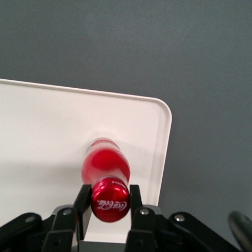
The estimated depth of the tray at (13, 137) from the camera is 32.3 cm.
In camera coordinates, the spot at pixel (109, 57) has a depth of 32.2 cm.
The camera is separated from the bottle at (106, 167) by 19.2 cm.
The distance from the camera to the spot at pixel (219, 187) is 38.1 cm.
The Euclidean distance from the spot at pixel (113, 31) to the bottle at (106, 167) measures 22.6 cm.
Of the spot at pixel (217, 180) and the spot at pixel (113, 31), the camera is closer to the spot at pixel (113, 31).
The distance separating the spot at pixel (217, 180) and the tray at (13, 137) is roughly 36.7 cm.
